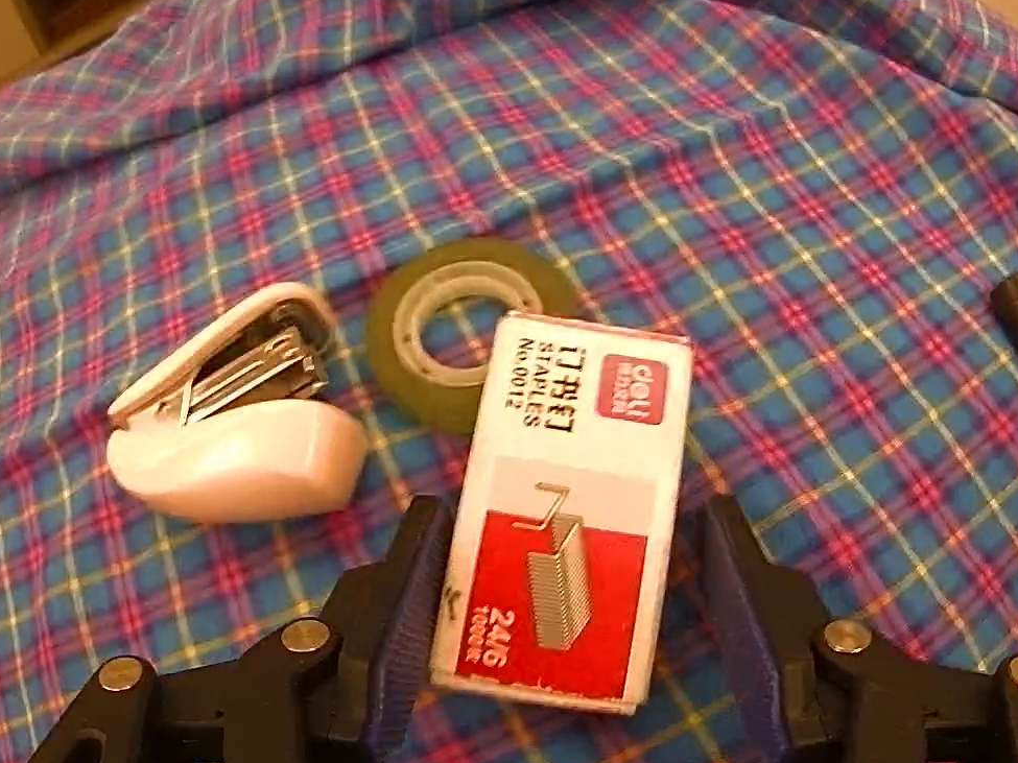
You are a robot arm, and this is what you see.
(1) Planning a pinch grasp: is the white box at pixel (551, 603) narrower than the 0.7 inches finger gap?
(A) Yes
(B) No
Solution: B
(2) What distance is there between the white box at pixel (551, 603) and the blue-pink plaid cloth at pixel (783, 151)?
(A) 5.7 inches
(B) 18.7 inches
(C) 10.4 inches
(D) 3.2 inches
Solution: A
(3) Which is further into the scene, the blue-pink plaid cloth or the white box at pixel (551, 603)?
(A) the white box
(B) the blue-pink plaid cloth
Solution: B
